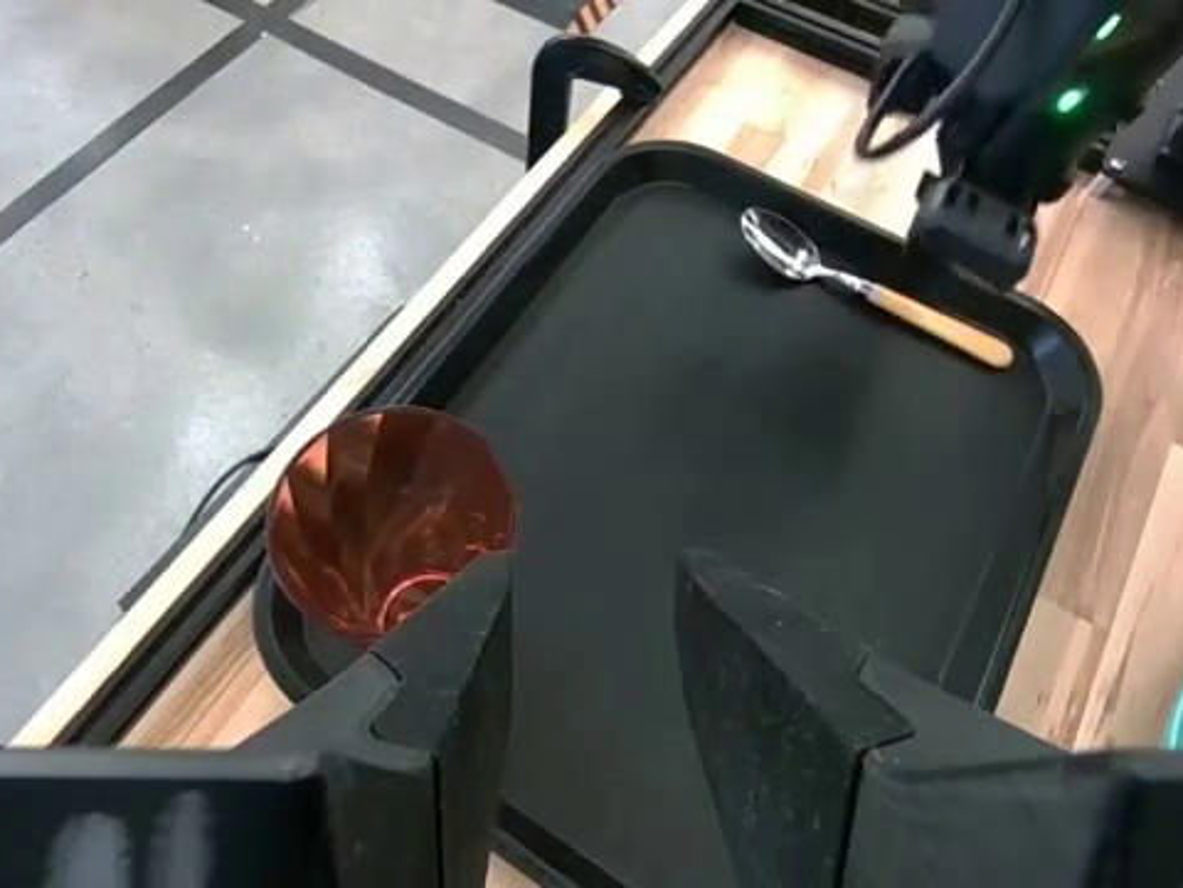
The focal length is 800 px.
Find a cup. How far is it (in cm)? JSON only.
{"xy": [393, 516], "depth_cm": 34.5}
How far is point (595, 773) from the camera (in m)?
0.39
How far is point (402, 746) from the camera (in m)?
0.06
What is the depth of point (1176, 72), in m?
0.62
